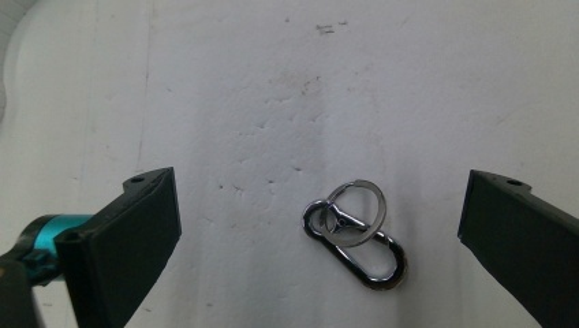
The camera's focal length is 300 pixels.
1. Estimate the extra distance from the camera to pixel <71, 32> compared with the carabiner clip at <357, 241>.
0.049 metres.
